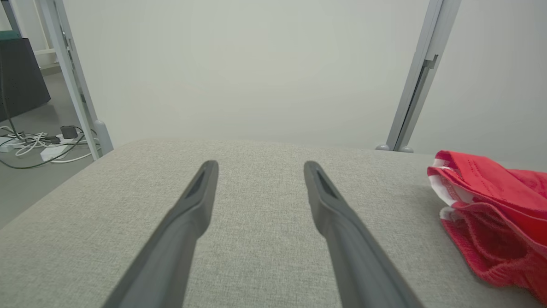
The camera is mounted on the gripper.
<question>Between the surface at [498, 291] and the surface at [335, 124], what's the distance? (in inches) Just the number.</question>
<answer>22.1</answer>
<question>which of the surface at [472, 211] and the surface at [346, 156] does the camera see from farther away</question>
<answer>surface at [346, 156]</answer>
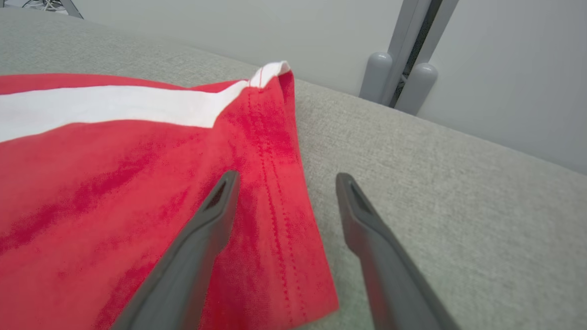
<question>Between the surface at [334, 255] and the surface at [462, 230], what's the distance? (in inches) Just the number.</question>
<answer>3.1</answer>
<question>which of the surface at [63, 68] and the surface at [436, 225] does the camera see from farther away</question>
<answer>surface at [63, 68]</answer>
